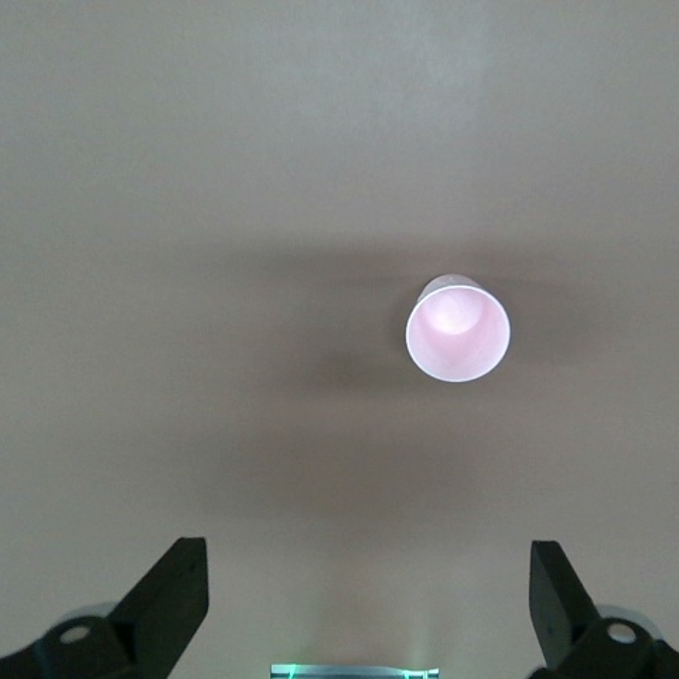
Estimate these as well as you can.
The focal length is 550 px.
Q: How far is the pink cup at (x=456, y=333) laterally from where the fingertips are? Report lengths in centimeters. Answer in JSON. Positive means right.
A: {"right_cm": 5.4}
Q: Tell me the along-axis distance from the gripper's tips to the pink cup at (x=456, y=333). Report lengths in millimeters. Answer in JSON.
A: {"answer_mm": 327}
